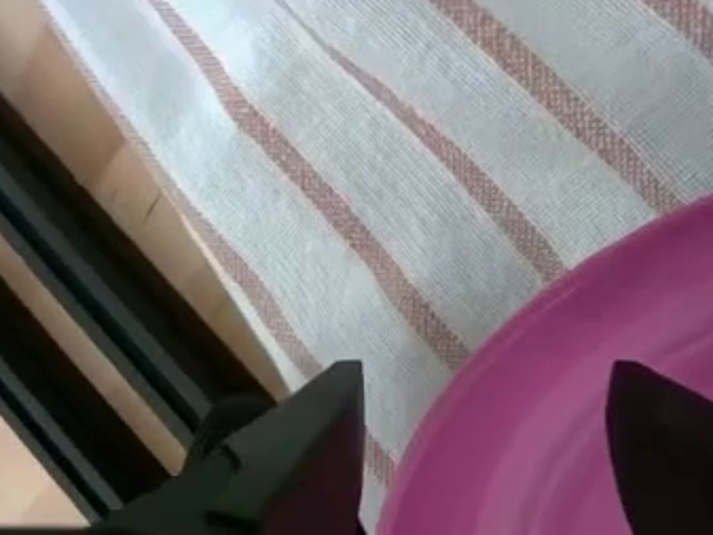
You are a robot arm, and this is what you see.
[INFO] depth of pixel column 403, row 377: 0.18 meters.
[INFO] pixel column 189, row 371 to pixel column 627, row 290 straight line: 0.12 meters.
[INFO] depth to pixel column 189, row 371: 0.20 meters.
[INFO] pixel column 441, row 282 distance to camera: 0.17 meters.
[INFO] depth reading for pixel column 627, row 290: 0.14 meters.
